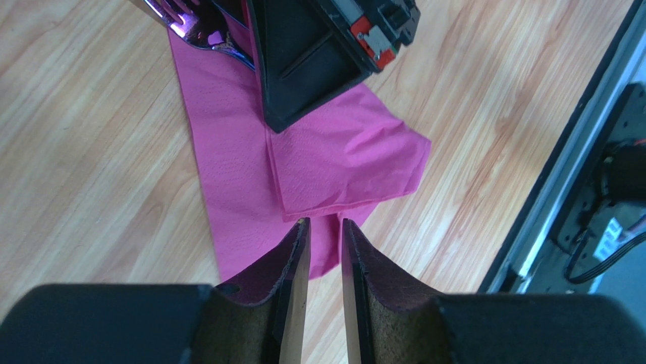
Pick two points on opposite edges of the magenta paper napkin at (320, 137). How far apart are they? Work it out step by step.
Real span ≈ 14.2 cm
Edges: (197, 164), (400, 121)
Span in pixels = sqrt((400 - 197)^2 + (164 - 121)^2) = 208 px
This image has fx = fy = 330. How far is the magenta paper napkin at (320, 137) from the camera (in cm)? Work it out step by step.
Distance from the camera = focal length * real span / span in pixels = 330 * 14.2 / 208 = 22.5 cm
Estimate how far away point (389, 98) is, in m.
0.237
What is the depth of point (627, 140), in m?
0.341
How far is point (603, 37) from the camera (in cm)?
33.1
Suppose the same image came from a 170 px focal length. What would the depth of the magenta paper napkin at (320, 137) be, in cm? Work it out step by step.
Distance from the camera = focal length * real span / span in pixels = 170 * 14.2 / 208 = 11.6 cm
